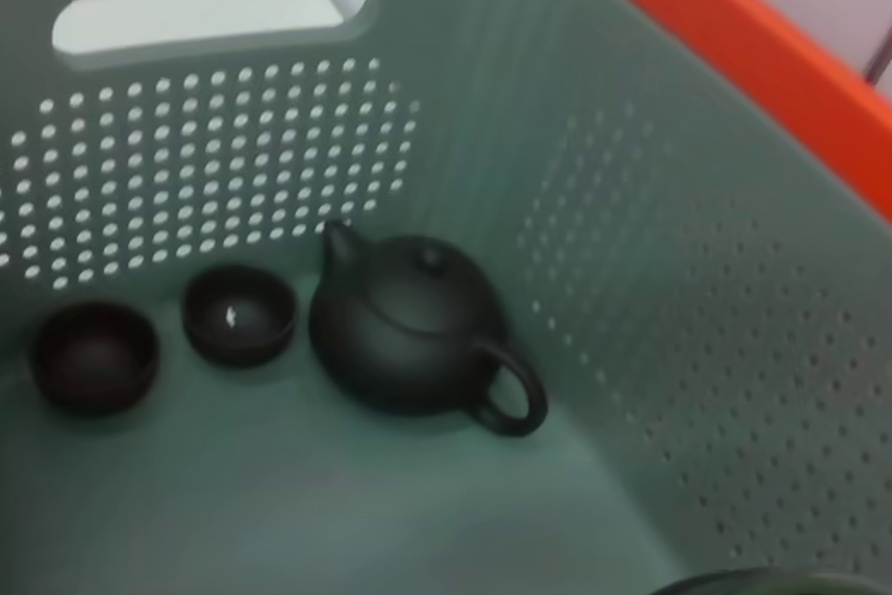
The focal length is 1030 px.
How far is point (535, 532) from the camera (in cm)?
39.6
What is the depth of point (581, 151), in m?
0.392
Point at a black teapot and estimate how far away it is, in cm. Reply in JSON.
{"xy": [407, 317], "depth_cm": 40.3}
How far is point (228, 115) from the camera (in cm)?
37.4
